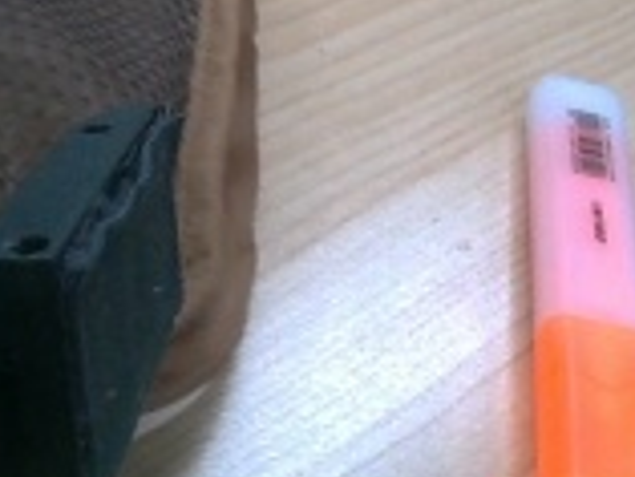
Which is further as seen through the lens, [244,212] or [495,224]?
[495,224]

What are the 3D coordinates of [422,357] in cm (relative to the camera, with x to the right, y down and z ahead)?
(2.2, 2.5, 18.4)

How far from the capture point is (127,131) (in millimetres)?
100

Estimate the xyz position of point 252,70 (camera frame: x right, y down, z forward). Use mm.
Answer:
(-16, -41, 215)

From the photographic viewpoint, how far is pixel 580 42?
262 millimetres

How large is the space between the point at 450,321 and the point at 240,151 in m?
0.06

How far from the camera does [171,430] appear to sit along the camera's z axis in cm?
16.6

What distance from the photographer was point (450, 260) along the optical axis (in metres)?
0.20

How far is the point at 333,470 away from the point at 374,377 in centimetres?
2.2

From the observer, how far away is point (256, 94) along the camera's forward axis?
8.85 inches

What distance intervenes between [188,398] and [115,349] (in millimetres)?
79

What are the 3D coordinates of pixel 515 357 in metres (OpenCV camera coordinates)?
(0.043, 0.025, 0.188)

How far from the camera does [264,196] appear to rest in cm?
20.4

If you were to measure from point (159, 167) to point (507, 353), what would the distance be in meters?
0.11

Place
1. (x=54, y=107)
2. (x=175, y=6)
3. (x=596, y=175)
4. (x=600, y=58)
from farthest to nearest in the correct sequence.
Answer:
(x=600, y=58) → (x=596, y=175) → (x=175, y=6) → (x=54, y=107)

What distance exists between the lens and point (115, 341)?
0.09 metres

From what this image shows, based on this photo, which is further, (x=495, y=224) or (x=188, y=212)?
(x=495, y=224)

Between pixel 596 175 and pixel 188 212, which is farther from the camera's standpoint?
pixel 596 175

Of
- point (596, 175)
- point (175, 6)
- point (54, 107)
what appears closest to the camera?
point (54, 107)

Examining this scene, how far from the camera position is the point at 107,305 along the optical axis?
0.08 m

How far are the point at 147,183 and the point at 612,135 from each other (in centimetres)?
15.2

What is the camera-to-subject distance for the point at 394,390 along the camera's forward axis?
0.584 feet
